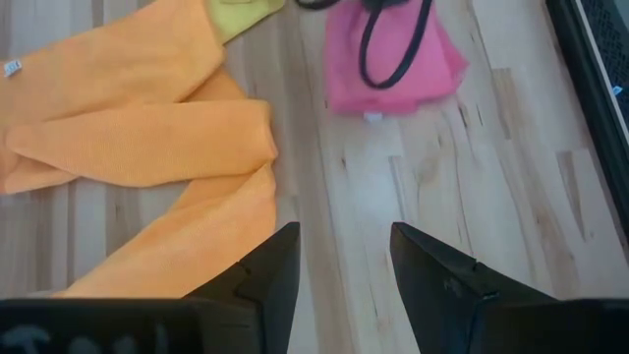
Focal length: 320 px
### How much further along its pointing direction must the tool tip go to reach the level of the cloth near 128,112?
around 26.7cm

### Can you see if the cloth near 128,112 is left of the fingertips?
yep

